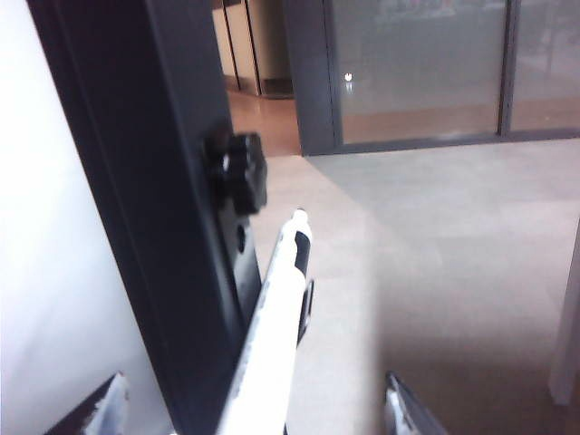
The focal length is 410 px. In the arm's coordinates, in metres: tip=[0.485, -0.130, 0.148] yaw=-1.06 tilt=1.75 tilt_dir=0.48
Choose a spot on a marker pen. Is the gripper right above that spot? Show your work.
Marker pen: pixel (276, 317)
Going straight down, the gripper lands at: (262, 408)
Gap right in the image ≈ 0.002 m
Gap up in the image ≈ 0.031 m
Image right, in the arm's axes = (cos(yaw), sin(yaw)) = (cos(-1.06), sin(-1.06)) = (0.489, -0.872)
Image up, in the arm's axes = (-sin(yaw), cos(yaw)) = (0.872, 0.489)
Move = gap right × image right + gap up × image up = 0.002 × (0.489, -0.872) + 0.031 × (0.872, 0.489) = (0.028, 0.013) m
Target = tip + move = (0.485, -0.130) + (0.028, 0.013) = (0.513, -0.117) m
Distance to move = √(0.028² + 0.013²) = 0.031 m
Lined up (within 0.02 m)? 0.031 ≥ 0.02, so no
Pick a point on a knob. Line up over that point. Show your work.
Knob: pixel (237, 173)
Going straight down, the gripper lands at: (262, 408)
Gap right in the image ≈ -0.002 m
Gap up in the image ≈ 0.027 m
Image right, in the arm's axes = (cos(yaw), sin(yaw)) = (cos(-1.06), sin(-1.06)) = (0.489, -0.872)
Image up, in the arm's axes = (-sin(yaw), cos(yaw)) = (0.872, 0.489)
Move = gap right × image right + gap up × image up = -0.002 × (0.489, -0.872) + 0.027 × (0.872, 0.489) = (0.023, 0.015) m
Target = tip + move = (0.485, -0.130) + (0.023, 0.015) = (0.508, -0.115) m
Distance to move = √(0.023² + 0.015²) = 0.027 m
Lined up before moving (within 0.02 m)? 0.027 ≥ 0.02, so no
